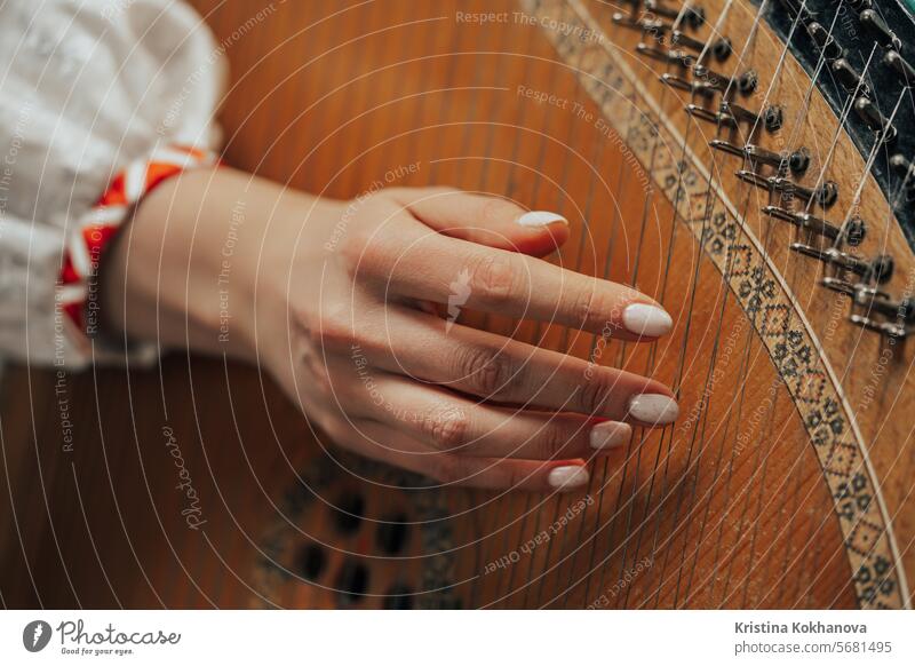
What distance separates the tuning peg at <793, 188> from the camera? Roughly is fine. 44 centimetres
